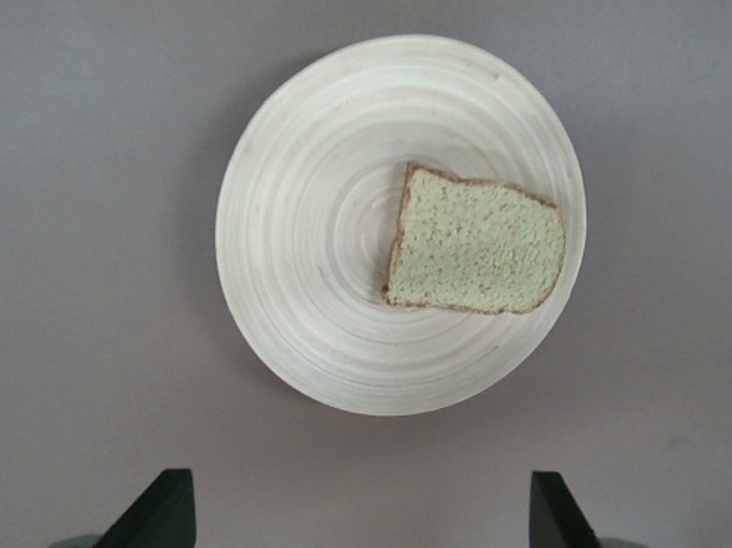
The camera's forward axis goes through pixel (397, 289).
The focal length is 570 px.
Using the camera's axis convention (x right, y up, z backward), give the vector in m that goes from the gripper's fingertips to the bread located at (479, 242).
[0.077, 0.101, -0.307]
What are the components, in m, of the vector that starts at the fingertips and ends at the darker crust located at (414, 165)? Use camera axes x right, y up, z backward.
[0.023, 0.159, -0.285]
